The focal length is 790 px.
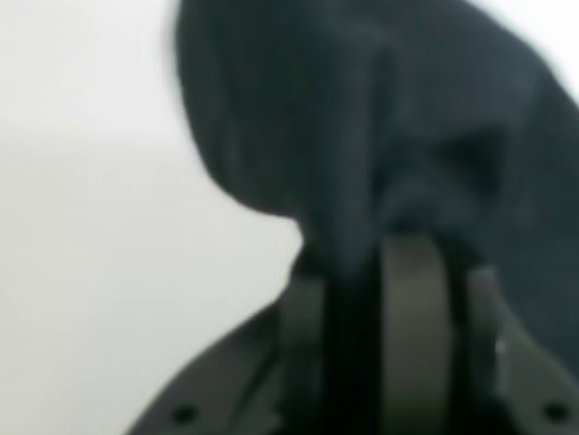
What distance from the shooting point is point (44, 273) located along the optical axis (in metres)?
0.221

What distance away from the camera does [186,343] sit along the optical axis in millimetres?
209

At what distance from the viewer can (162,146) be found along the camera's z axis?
0.756 ft

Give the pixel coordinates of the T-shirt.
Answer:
[337, 70]

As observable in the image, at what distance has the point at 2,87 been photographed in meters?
0.238

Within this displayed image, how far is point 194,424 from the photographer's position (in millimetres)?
84
